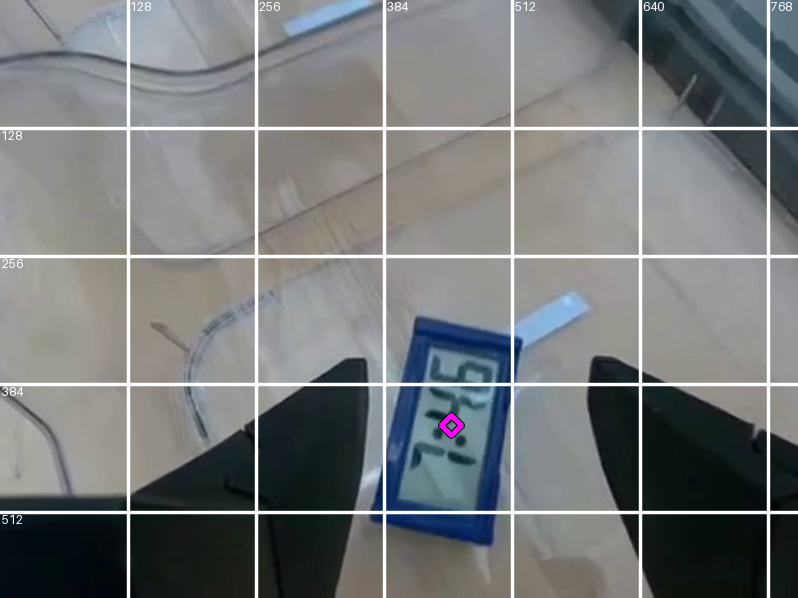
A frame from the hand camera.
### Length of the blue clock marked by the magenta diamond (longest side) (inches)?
2.4 inches

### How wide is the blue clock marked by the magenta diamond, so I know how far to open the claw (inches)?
1.3 inches

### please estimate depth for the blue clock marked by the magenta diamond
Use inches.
6.6 inches

